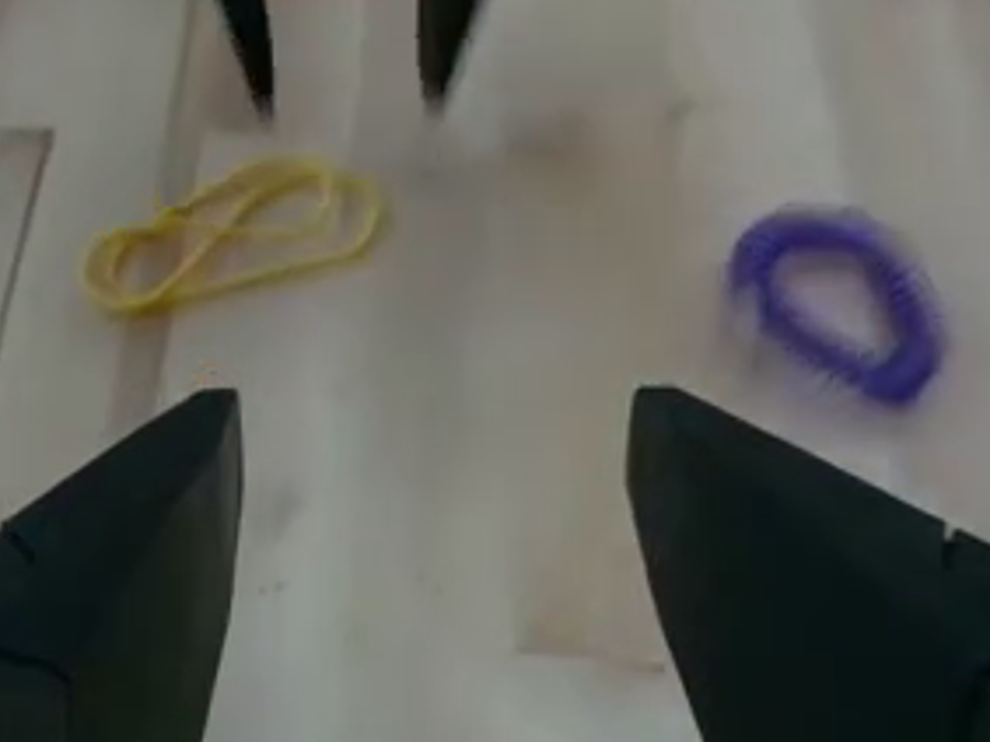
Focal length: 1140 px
- What would you say the width of the purple coil at pixel (893,372) is?
- 5.3cm or so.
- How far off is the purple coil at pixel (893,372) from whoever took this picture?
- Roughly 26.4cm.
